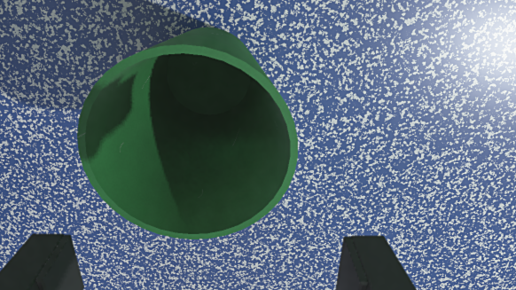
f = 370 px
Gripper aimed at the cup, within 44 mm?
Yes.
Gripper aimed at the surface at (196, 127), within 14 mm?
No.
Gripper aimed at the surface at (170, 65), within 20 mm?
No.
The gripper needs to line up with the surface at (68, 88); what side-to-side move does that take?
From here, 106 mm to the left.
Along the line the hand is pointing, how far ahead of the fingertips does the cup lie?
119 mm from the fingertips.
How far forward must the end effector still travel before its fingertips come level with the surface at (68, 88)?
Approximately 153 mm.
